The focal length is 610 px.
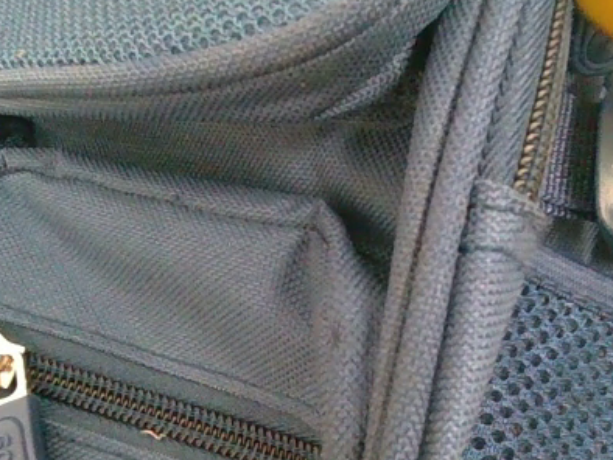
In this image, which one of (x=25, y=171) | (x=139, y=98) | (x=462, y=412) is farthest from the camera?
(x=25, y=171)

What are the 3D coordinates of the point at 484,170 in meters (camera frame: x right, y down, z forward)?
(0.023, -0.008, 0.079)

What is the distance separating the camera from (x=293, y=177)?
0.119m

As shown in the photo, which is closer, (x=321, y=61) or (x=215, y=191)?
(x=321, y=61)

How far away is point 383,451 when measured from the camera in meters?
0.072

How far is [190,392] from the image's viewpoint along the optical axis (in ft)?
0.398

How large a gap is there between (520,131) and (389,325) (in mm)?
31

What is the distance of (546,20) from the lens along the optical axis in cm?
8.2

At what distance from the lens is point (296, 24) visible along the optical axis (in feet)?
0.288

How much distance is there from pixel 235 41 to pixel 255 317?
0.168 feet

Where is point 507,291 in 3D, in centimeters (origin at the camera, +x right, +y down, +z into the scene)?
(2.7, 0.8, 7.8)

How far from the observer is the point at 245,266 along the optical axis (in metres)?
0.122

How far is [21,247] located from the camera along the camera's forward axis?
14.4 centimetres

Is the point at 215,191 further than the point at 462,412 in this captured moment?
Yes

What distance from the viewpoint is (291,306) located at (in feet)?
0.380

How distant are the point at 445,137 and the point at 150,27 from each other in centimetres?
5.5

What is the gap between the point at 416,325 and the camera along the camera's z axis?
75 mm

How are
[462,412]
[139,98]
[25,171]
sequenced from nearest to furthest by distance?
1. [462,412]
2. [139,98]
3. [25,171]

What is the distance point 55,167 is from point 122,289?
0.034 m

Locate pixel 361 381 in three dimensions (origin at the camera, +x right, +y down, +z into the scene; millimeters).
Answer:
(8, 21, 84)

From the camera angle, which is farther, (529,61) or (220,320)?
(220,320)

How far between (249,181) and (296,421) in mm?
48

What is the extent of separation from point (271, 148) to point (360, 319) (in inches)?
1.61
